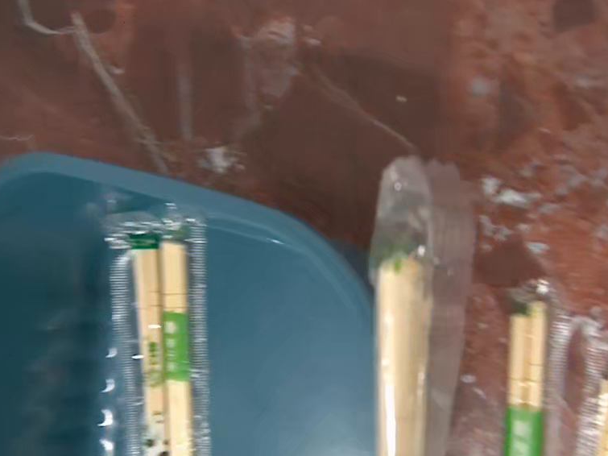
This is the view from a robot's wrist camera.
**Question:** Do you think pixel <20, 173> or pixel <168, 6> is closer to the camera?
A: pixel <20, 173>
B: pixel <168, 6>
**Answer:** A: pixel <20, 173>

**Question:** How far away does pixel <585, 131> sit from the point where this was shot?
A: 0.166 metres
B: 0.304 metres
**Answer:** A: 0.166 metres

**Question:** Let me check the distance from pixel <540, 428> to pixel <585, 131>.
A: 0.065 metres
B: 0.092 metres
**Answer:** B: 0.092 metres

